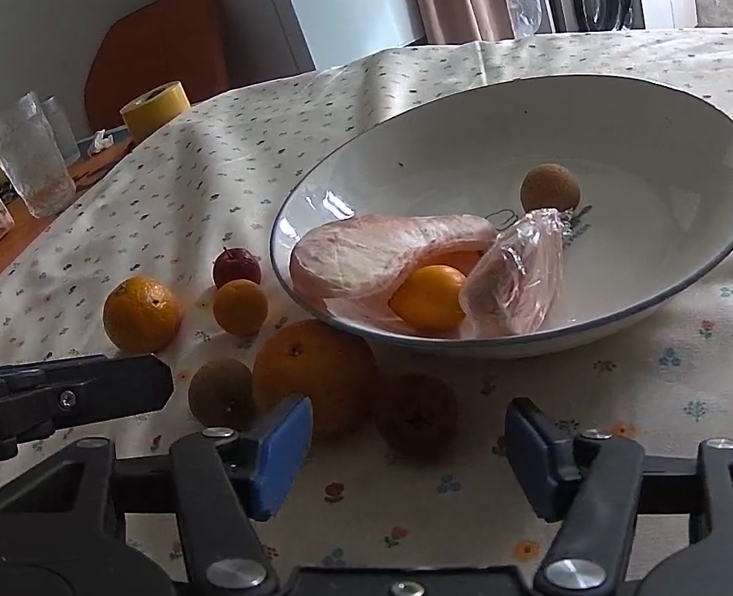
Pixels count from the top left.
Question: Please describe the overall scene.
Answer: A table covered with a patterned cloth holds a wide white dish with a dark rim, containing round fruit and pale pink items, one of which appears to be wrapped in clear plastic. Several round fruits in orange, brown and dark red lie on the cloth beside the dish. Black gripper parts with blue pads are visible in the foreground, and a roll of tape and clear glasses are in the background.

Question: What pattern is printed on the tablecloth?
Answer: Small scattered flowers

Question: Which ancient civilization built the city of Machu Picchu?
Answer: Machu Picchu was built by the Inca civilization.

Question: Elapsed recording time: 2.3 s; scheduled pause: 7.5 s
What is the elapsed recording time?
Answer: 2.3 s

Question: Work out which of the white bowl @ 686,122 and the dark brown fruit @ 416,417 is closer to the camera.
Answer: the dark brown fruit

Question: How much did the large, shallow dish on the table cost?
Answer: The price of the dish cannot be determined from the photo.

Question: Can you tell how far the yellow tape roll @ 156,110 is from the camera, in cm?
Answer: 59.6 cm

